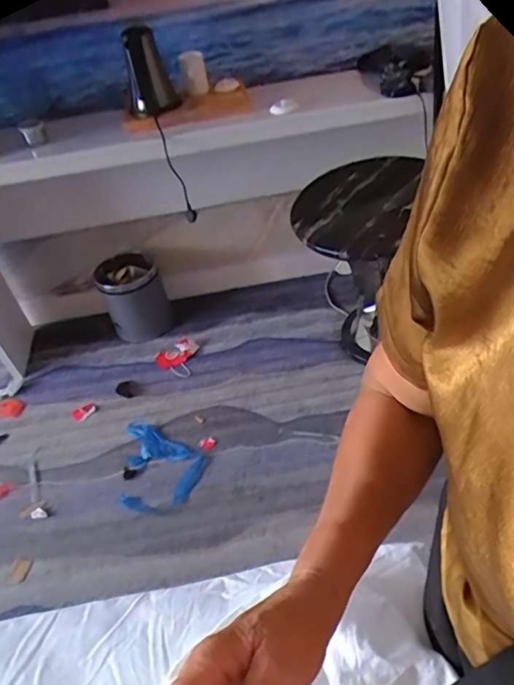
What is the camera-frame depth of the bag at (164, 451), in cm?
156.5
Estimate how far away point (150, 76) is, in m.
1.401
